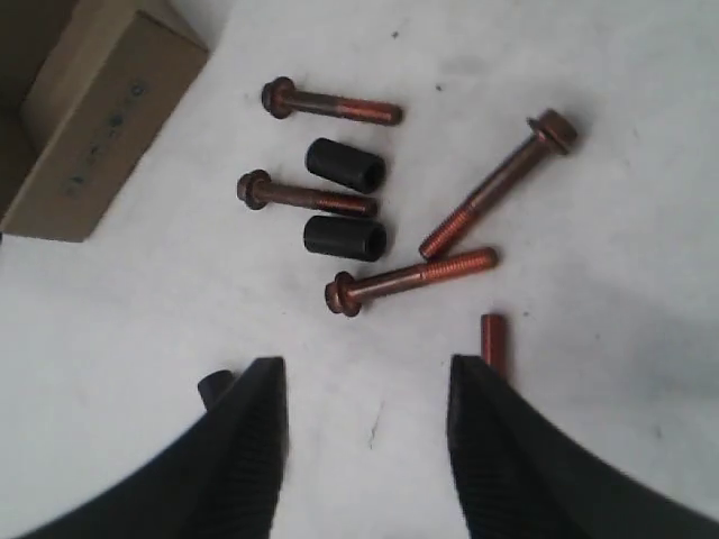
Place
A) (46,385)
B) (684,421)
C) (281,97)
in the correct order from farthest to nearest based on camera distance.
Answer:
(46,385), (281,97), (684,421)

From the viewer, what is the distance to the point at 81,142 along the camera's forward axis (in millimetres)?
308

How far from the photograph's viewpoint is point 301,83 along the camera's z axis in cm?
28.0

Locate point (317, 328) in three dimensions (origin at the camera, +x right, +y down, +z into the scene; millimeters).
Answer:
(-20, 39, 259)

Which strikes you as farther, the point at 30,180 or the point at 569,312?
the point at 30,180

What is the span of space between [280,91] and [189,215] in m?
0.09

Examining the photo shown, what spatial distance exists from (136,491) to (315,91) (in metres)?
0.23

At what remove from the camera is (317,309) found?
0.26 metres

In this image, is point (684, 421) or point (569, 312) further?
point (569, 312)

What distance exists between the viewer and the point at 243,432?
0.279 ft

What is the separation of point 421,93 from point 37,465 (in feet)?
1.16

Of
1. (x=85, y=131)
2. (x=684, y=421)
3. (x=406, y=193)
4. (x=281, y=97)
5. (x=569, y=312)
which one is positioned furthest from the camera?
(x=85, y=131)

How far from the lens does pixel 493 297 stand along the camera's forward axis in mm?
214

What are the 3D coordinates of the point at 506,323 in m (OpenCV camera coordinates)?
(0.055, 0.030, 0.210)

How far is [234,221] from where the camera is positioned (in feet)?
0.97

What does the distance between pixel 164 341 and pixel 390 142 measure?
0.17 metres

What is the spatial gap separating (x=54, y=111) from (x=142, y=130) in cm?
11.9

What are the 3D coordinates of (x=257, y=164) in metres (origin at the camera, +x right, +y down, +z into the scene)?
(-0.054, -0.043, 0.290)

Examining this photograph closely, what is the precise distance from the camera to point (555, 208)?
20.5cm

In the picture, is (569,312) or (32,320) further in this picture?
(32,320)

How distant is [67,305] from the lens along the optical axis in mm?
371

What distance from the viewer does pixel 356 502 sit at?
0.24 m

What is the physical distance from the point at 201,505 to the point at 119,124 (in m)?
0.29
